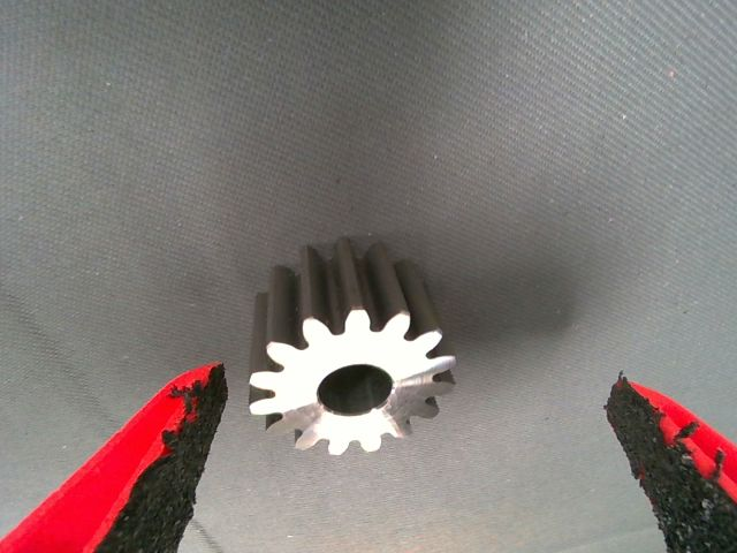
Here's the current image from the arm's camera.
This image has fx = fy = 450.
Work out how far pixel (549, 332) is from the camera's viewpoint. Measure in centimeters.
12.8 cm
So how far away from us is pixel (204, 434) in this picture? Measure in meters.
0.081 m
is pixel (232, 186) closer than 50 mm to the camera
No
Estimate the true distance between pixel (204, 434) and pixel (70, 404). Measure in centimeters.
5.9 cm
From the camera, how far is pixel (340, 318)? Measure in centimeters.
8.4 cm
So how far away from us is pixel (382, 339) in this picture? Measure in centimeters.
8.3 cm
